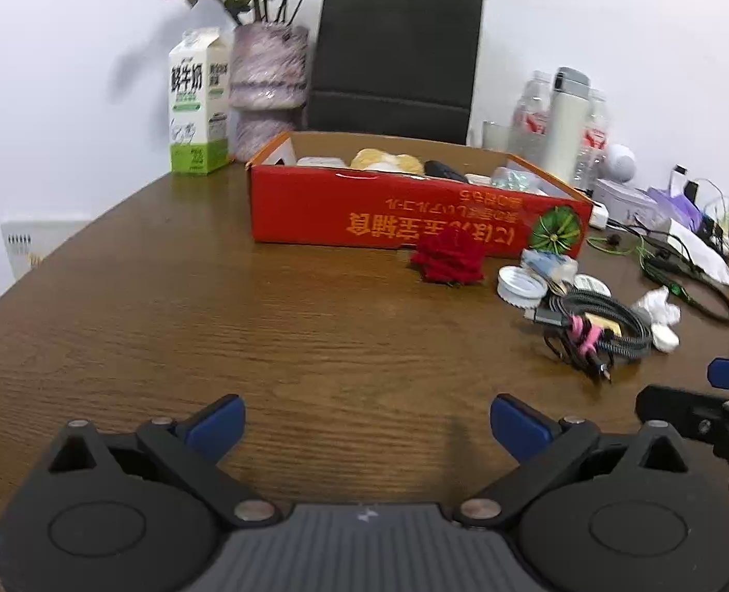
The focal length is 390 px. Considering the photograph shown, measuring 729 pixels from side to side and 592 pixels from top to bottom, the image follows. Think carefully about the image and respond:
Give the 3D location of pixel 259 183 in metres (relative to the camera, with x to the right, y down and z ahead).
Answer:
(-0.086, -0.092, 0.302)

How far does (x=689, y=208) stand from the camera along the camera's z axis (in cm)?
50.1

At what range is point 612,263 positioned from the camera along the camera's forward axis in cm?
38.6

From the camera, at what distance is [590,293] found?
284 mm

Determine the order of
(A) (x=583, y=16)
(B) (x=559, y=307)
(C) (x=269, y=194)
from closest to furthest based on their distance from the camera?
(B) (x=559, y=307) → (C) (x=269, y=194) → (A) (x=583, y=16)

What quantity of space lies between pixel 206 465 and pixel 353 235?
27.7 cm

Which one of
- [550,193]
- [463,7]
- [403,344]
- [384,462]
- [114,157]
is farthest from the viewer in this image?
[114,157]

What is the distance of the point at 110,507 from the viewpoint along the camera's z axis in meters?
0.050

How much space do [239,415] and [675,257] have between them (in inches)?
23.38

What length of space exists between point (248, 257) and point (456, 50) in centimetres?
45.2

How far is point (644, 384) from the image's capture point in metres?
0.210

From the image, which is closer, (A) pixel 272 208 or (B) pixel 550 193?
(A) pixel 272 208

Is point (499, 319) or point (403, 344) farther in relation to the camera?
point (499, 319)

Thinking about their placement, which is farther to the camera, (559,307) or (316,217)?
(316,217)

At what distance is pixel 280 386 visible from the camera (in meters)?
0.194

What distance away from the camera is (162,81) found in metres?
0.610

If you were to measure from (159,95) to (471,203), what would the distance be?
0.676m

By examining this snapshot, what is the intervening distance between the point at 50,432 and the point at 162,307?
4.77 inches

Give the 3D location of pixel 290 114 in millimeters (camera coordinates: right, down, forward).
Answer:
(-120, -295, 571)

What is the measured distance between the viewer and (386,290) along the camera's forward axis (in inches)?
11.21

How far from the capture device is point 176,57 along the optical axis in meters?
0.441

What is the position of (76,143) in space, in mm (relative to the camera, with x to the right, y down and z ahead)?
(-671, -359, 663)

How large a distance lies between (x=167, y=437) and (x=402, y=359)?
0.510ft
